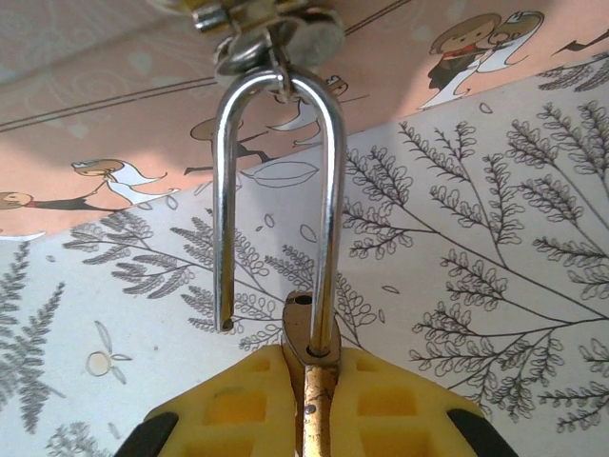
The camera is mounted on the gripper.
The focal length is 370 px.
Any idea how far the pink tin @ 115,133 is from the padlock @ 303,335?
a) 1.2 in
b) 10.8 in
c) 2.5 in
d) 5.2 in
c
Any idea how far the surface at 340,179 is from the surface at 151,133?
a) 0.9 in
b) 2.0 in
b
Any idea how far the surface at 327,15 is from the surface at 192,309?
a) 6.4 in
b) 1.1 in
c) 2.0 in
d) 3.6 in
d
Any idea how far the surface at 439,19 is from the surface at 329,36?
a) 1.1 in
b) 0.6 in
a
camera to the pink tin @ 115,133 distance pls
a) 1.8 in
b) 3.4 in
b
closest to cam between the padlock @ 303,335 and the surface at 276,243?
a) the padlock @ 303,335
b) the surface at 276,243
a
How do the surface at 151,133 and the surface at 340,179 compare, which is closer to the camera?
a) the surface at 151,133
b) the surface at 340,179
b
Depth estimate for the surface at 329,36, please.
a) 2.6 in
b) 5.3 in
a
